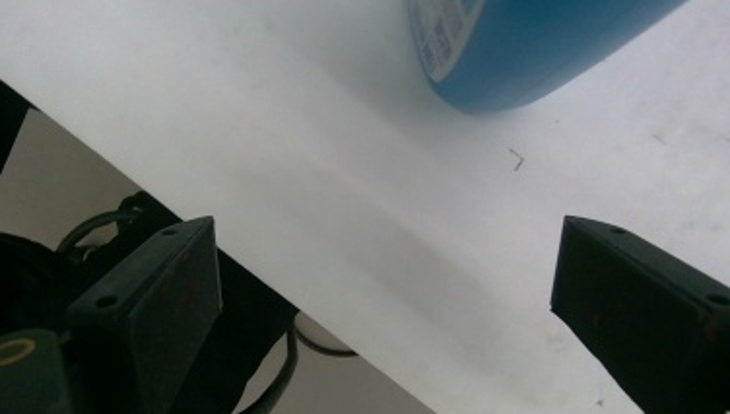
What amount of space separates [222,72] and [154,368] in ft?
0.431

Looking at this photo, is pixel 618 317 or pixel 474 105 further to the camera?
pixel 474 105

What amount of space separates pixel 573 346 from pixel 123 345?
6.56 inches

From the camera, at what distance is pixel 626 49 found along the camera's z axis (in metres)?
0.165

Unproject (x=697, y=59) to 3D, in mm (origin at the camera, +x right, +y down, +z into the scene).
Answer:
(126, -56, 164)

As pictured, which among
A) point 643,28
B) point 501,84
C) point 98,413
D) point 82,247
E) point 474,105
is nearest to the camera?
point 98,413

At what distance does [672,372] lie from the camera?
0.225 ft

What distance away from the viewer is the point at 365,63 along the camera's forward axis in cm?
16.7

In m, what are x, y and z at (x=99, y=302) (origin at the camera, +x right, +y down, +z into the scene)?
(-0.041, 0.015, 0.063)

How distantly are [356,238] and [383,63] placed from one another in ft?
0.230

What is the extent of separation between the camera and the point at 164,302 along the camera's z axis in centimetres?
7.1

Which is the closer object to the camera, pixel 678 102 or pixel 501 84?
pixel 501 84

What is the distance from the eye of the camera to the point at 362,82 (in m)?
0.167

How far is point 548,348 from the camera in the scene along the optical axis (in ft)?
0.562

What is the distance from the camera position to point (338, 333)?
17.3 centimetres

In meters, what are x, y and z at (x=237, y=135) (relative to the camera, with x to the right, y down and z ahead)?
(-0.052, -0.029, 0.170)

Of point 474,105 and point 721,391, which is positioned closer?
point 721,391

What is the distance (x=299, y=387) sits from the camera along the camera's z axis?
0.891 metres

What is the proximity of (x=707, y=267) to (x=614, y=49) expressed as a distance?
12.1cm

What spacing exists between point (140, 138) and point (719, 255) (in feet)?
0.770

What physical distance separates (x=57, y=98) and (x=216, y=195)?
79 millimetres

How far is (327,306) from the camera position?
172mm

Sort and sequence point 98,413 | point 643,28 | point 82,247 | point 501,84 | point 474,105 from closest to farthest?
point 98,413, point 643,28, point 501,84, point 474,105, point 82,247
